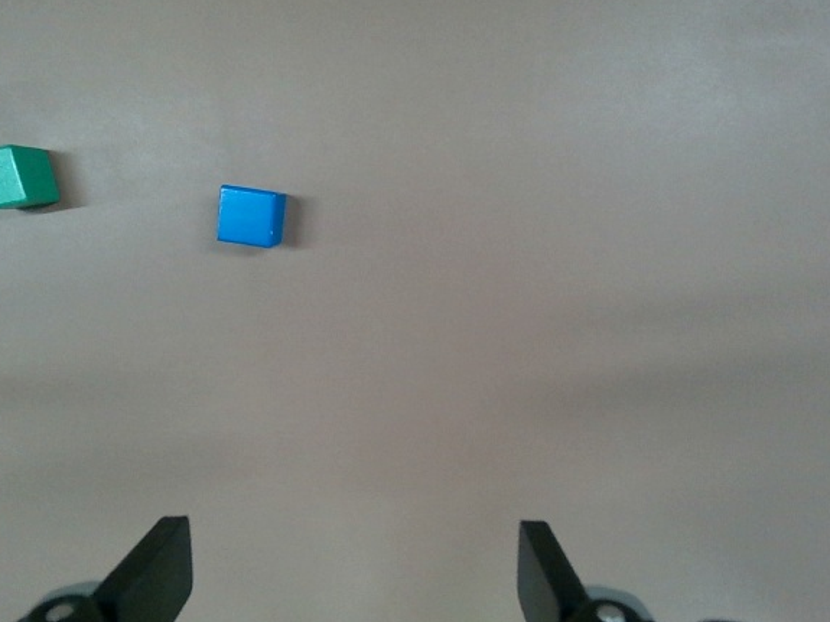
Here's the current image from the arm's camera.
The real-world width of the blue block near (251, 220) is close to 55mm.
